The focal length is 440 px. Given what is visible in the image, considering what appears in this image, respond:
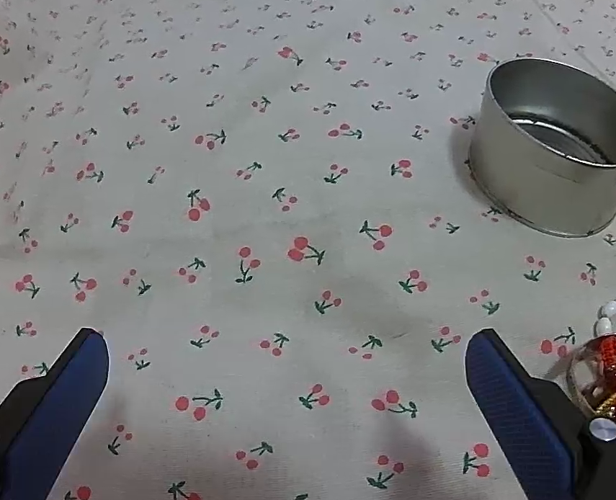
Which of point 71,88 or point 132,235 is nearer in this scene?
point 132,235

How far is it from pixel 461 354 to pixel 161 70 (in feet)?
0.875

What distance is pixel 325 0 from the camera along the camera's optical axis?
35.4 cm

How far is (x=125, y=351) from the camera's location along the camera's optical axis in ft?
0.616

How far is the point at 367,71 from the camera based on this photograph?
29.0 cm

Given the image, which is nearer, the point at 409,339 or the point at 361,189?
the point at 409,339

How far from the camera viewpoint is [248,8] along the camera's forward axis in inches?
13.90

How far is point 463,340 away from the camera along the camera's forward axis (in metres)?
0.176

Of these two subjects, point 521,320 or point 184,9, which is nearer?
point 521,320

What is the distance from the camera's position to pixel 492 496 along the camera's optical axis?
13.3 cm

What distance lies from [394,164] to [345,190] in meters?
0.033

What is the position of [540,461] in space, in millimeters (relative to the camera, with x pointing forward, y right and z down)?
(72, 46, 42)

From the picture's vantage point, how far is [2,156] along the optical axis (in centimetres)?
26.6

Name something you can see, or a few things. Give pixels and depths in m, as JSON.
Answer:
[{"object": "cherry-print bedsheet", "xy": [215, 187], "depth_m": 0.232}]

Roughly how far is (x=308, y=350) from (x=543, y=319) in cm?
10.5

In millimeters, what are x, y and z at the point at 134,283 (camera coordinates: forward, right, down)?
(209, -86, 18)

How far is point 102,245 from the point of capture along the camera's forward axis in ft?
0.723
